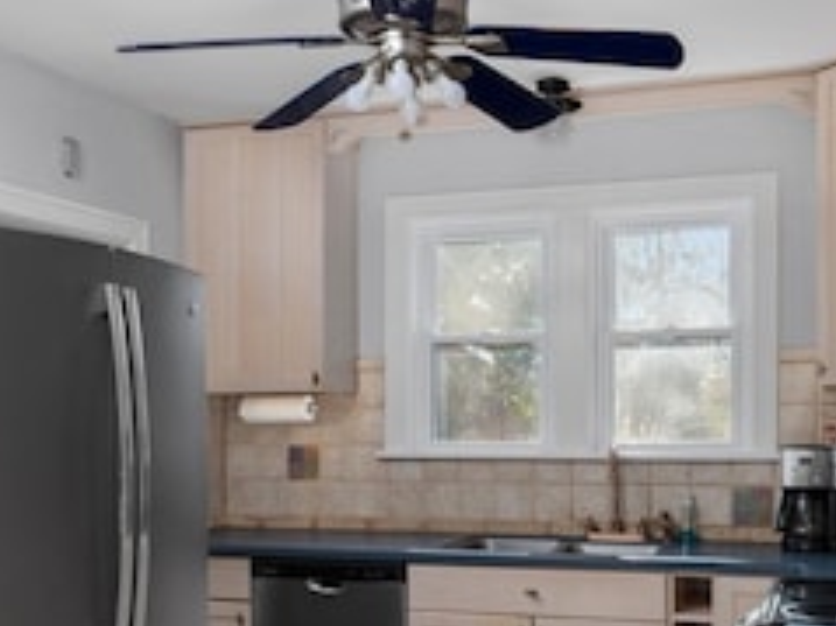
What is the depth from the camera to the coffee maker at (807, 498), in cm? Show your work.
Edges: (803, 444), (803, 551)
Actual size parallel to the image plane ≈ 36.3 cm
Size in the image = 551 - 444 = 107 px
Focal length ≈ 1110 px
Depth = focal length × actual size / size in the image = 1110 × 36.3 / 107 = 376.6 cm
